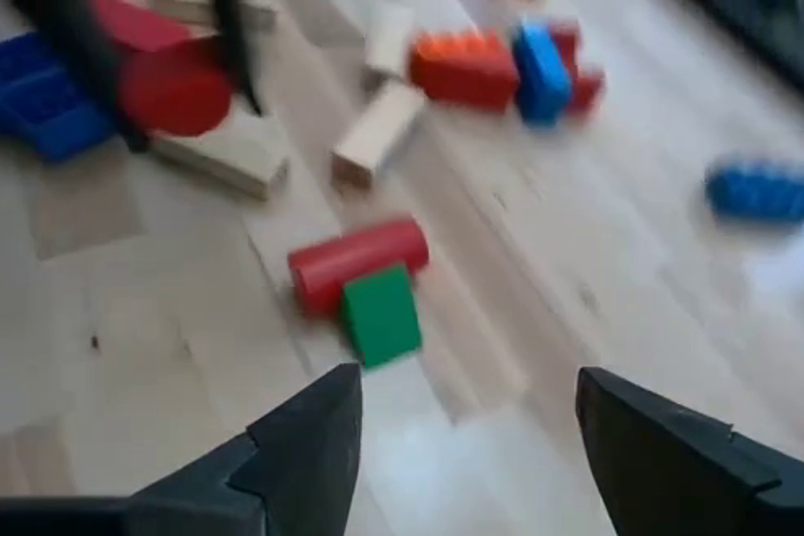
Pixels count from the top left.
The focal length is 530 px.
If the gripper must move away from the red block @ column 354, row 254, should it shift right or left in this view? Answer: Right
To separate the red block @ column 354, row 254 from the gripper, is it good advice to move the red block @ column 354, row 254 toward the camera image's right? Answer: No
